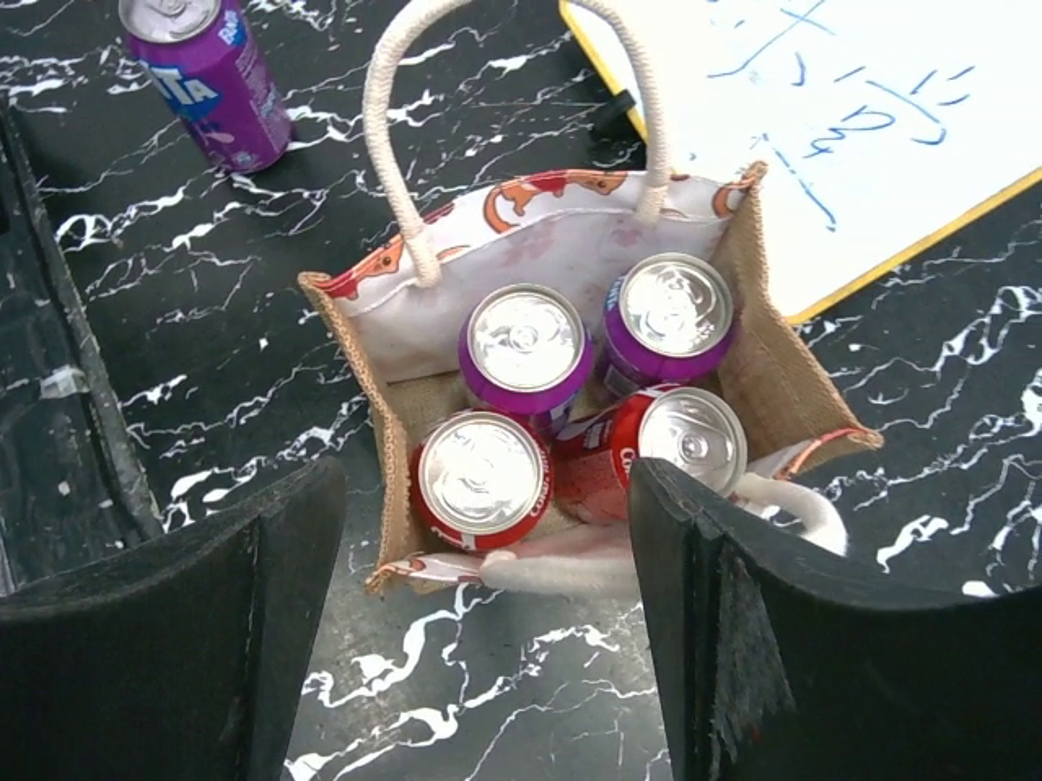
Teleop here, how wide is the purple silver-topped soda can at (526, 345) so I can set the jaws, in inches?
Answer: 2.5 inches
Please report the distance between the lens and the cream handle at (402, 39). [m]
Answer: 0.215 metres
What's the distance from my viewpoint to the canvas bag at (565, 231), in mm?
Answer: 324 millimetres
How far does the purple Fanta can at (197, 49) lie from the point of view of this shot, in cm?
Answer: 34.6 centimetres
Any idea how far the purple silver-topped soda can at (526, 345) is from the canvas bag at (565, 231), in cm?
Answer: 6.8 centimetres
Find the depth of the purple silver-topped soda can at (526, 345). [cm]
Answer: 29.8 centimetres
